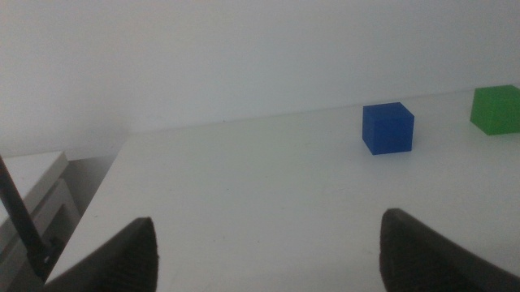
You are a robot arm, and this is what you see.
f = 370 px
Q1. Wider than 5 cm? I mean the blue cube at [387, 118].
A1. yep

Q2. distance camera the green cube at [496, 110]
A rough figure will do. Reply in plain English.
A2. The green cube at [496, 110] sits about 49 cm away.

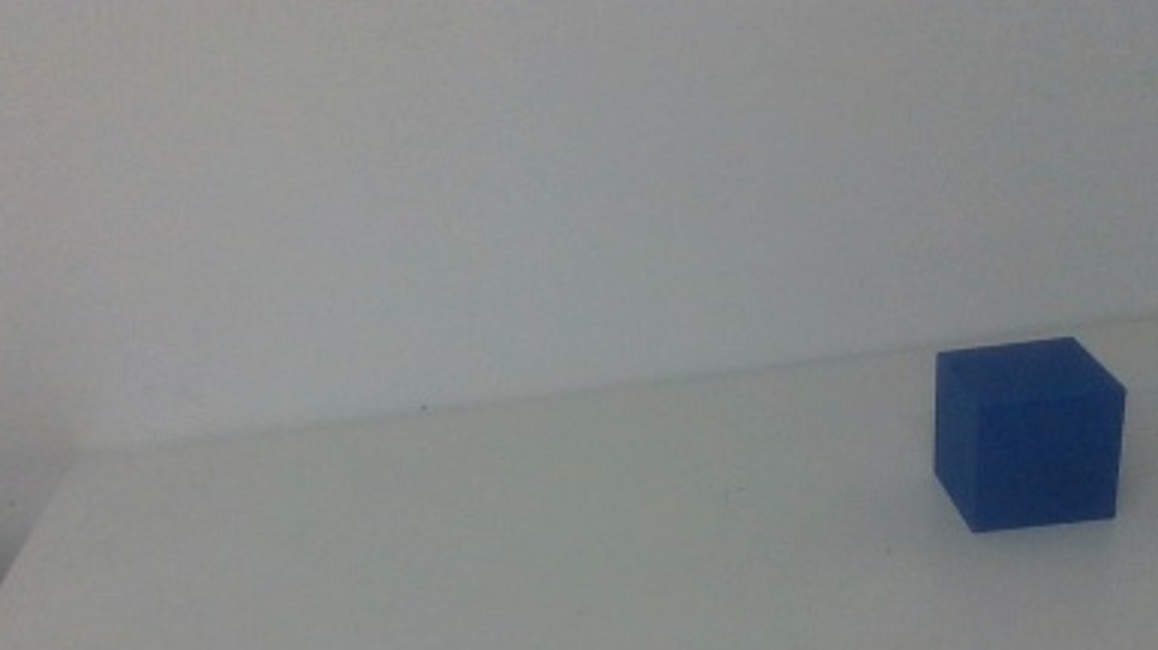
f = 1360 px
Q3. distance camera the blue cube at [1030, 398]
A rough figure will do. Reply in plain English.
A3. The blue cube at [1030, 398] sits about 47 cm away.

